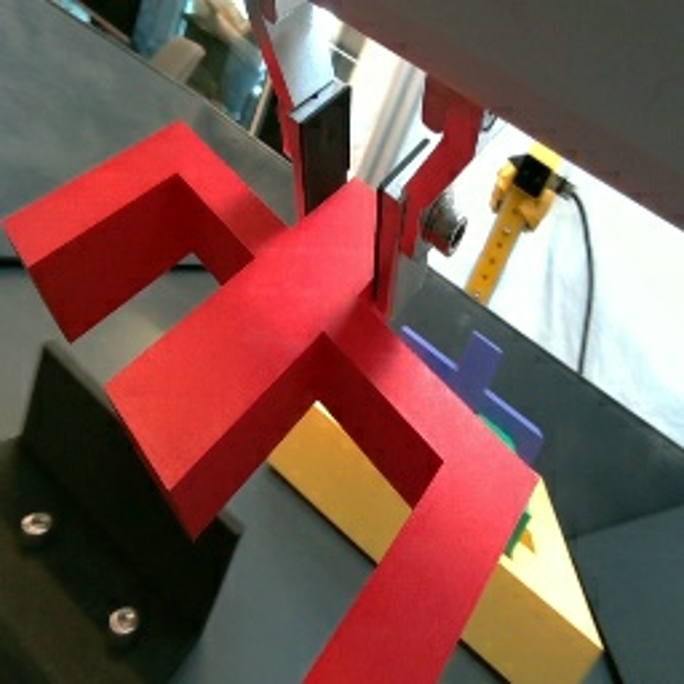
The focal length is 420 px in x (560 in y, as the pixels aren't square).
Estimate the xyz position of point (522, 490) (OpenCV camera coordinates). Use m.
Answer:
(0.047, 0.028, 0.103)

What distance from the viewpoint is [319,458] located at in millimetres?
300

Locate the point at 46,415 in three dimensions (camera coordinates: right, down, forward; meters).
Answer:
(-0.139, 0.027, 0.200)

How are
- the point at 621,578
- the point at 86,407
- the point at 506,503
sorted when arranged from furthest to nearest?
the point at 621,578 > the point at 86,407 > the point at 506,503

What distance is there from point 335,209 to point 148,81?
1.639 feet

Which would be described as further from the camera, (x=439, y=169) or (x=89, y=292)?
(x=89, y=292)

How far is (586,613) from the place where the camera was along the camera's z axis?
10.85 inches

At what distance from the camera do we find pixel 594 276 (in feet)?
1.963

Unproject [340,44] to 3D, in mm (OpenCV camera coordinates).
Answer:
(41, -1487, 2759)

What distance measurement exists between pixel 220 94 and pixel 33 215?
3.107 meters

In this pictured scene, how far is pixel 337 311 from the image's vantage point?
12.4 centimetres

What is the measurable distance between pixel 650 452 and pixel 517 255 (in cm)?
25.9

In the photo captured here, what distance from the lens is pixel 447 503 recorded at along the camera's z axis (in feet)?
0.326

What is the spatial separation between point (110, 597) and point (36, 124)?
340 mm

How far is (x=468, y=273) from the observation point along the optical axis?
0.644 m

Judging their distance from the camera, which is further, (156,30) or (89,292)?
(156,30)

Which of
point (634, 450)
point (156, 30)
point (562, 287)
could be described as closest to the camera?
point (634, 450)

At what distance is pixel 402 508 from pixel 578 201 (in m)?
0.432

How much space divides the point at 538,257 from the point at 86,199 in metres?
0.619

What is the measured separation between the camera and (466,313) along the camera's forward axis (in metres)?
0.566

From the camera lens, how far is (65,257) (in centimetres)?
12.7

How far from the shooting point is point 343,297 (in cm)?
12.6

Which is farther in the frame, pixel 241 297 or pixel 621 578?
pixel 621 578
